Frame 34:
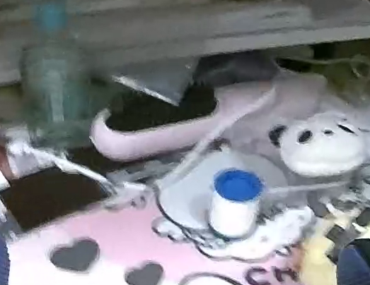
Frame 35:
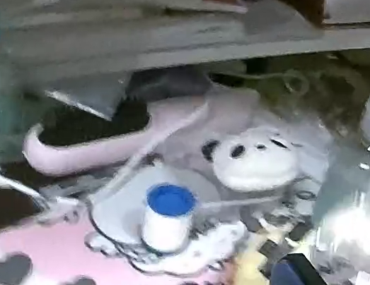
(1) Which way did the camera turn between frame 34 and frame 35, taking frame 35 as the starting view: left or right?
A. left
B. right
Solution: A.
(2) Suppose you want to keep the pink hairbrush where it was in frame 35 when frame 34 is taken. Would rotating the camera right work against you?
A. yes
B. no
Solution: B.
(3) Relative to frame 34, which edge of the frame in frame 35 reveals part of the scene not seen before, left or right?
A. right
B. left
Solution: A.
